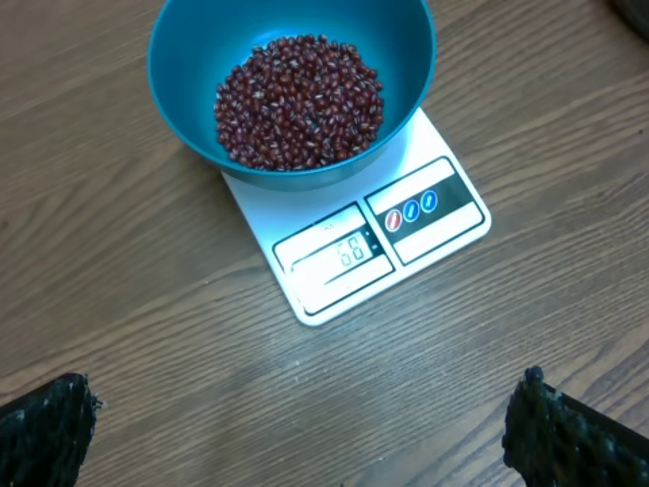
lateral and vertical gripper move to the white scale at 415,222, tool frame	Right by 7.5 cm, then down by 4.8 cm.
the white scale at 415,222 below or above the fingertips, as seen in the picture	Above.
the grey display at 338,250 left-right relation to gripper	Right.
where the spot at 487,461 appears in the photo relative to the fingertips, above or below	Below.
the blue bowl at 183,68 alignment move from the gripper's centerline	Left by 8.0 cm, then up by 5.0 cm.
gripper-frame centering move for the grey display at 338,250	Right by 2.2 cm, then down by 6.5 cm.
